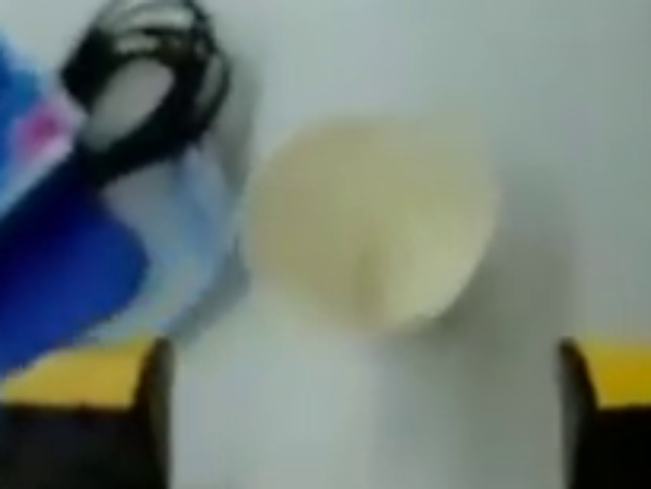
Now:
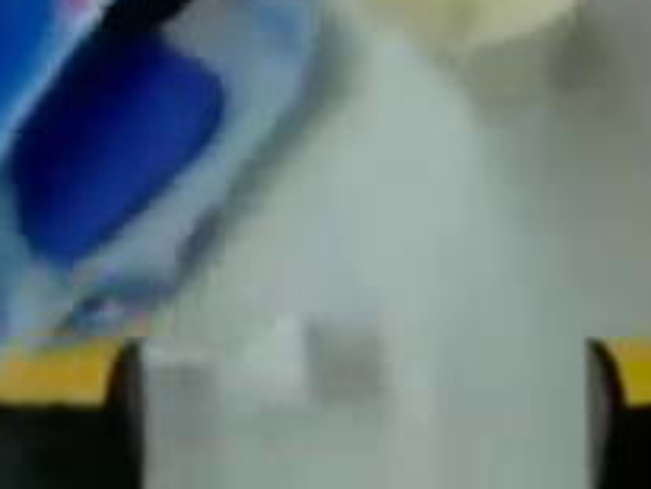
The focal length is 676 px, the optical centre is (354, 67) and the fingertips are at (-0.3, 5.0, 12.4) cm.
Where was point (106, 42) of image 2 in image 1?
[51, 193]
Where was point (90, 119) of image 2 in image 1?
[29, 254]
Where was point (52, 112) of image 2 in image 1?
out of view
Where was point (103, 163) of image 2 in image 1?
[33, 299]
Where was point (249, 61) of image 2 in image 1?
[171, 248]
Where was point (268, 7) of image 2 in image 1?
[195, 205]
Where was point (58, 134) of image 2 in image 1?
out of view
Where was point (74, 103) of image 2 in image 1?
[17, 237]
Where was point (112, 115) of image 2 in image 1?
[48, 257]
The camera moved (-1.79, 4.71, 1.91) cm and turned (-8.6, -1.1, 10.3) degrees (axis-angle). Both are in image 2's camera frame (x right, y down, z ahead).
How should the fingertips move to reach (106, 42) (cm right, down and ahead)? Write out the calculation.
Same point in image 1: (51, 193)
Lens distortion: too large to triangulate
Depth ≈ 27.1 cm
Right of the camera ≈ -10.4 cm
Down from the camera ≈ -1.0 cm
Offset = (right, down, depth) − fingertips = (-10.4, -1.0, 27.1) − (-0.3, 5.0, 12.4) = (-10.1, -6.0, 14.7) cm
Would closing now pinch that exact spot? no
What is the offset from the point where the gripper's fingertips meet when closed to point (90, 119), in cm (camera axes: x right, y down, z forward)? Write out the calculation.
Same point in image 1: (29, 254)
Lens distortion: too large to triangulate
Depth ≈ 26.9 cm
Right of the camera ≈ -11.1 cm
Down from the camera ≈ 2.2 cm
Offset = (right, down, depth) − fingertips = (-11.1, 2.2, 26.9) − (-0.3, 5.0, 12.4) = (-10.8, -2.8, 14.5) cm
Would closing now pinch that exact spot? no
